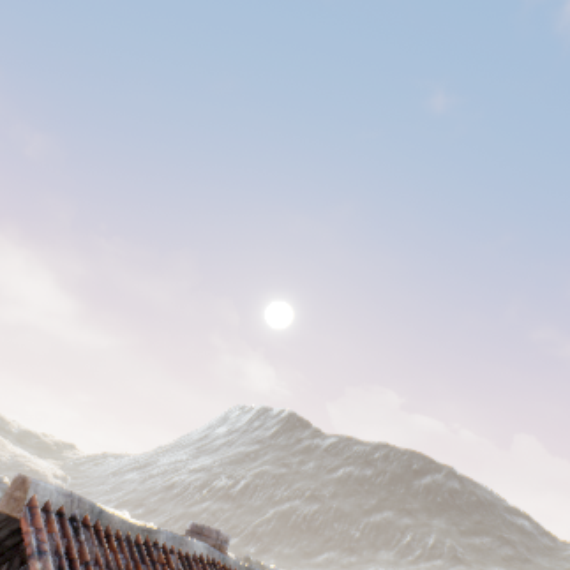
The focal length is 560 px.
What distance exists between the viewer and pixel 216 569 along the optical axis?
7098 millimetres

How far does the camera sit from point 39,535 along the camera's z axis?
4.13 metres

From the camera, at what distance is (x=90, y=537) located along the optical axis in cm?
482

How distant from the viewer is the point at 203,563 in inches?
268

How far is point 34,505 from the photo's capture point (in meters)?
4.30
